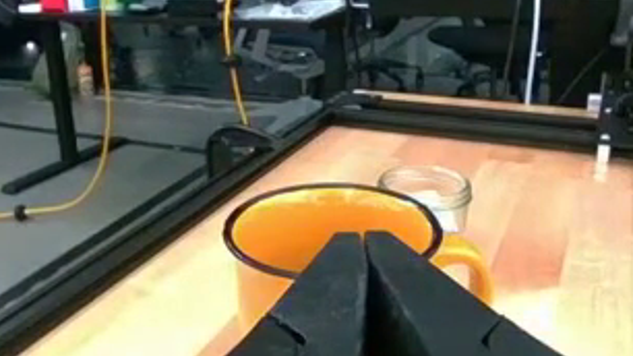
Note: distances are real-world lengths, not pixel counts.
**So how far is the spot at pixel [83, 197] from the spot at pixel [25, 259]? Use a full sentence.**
The Euclidean distance from the spot at pixel [83, 197] to the spot at pixel [25, 259] measures 58 centimeters.

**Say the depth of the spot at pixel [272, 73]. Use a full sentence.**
From the viewpoint of this photo, the spot at pixel [272, 73] is 291 centimeters away.

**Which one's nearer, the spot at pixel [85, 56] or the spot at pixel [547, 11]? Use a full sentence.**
From the camera's viewpoint, the closer of the spot at pixel [85, 56] and the spot at pixel [547, 11] is the spot at pixel [547, 11].

